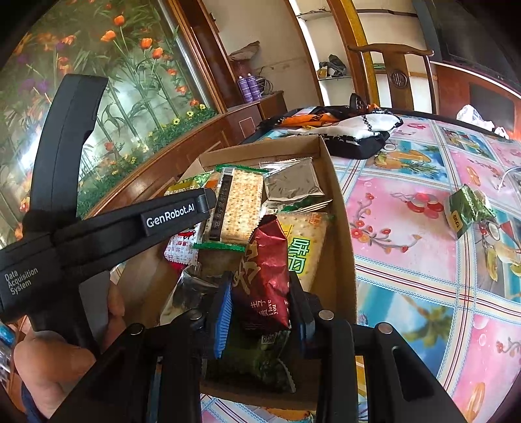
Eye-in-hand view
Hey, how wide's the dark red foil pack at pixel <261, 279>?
Just about 1.1in.

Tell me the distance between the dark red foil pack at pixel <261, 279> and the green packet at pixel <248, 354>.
Straight line: 2.0in.

